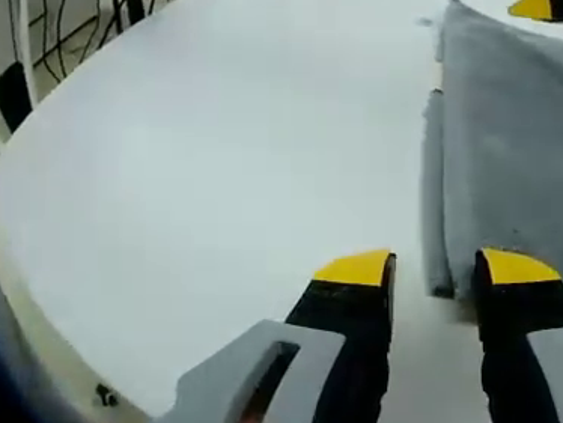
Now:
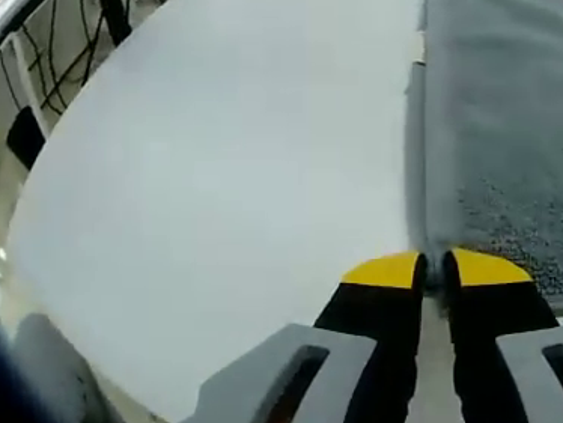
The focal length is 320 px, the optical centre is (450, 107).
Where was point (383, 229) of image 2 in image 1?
[397, 235]
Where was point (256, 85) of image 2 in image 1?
[277, 85]
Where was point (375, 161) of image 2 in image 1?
[392, 173]
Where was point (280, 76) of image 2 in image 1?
[302, 81]
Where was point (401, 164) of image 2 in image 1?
[416, 179]
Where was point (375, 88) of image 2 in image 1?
[394, 107]
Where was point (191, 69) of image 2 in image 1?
[210, 58]
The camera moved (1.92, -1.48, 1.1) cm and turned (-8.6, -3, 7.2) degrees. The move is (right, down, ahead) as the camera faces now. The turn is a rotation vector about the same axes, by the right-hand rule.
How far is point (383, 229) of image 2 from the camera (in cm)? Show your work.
Match in image 1: (397, 235)
Lens distortion: too large to triangulate
Depth ≈ 13.0 cm
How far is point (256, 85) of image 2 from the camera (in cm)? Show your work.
Match in image 1: (277, 85)
Lens distortion: too large to triangulate
Depth ≈ 18.0 cm
